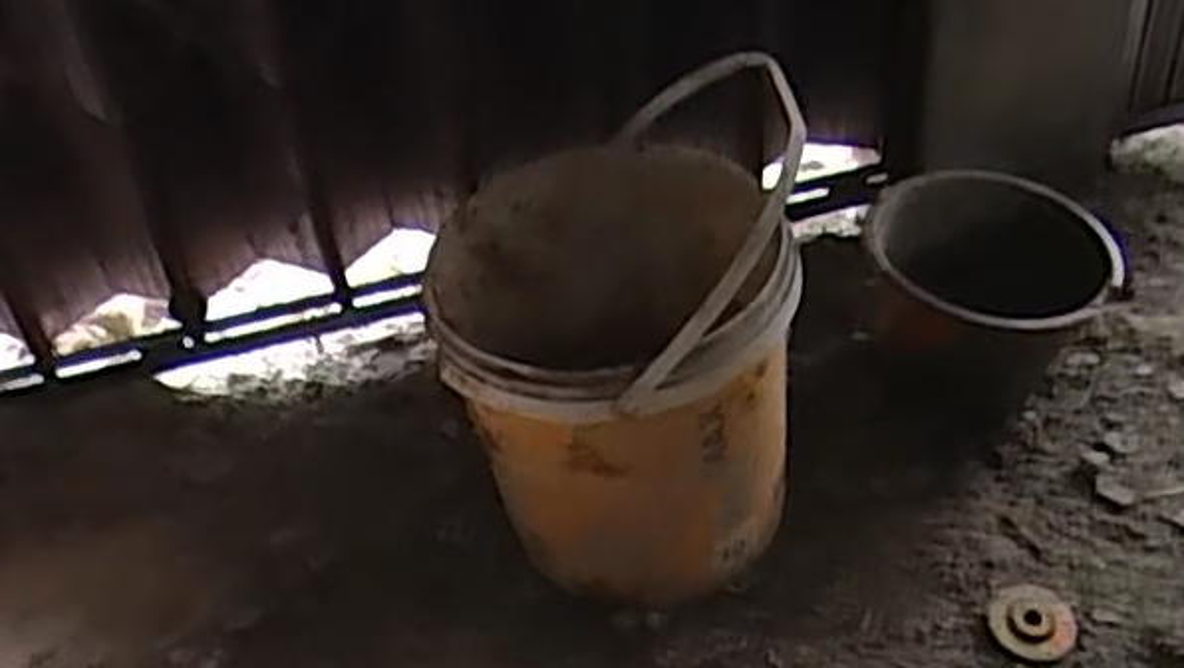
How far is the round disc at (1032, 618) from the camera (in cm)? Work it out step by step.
Endpoints: (986, 624), (1078, 624)
Actual size ≈ 8.1 cm
Size in pixels = 1078 - 986 = 92 px
Focal length ≈ 1240 px
Depth = focal length · actual size / size in pixels = 1240 · 8.1 / 92 = 109.2 cm
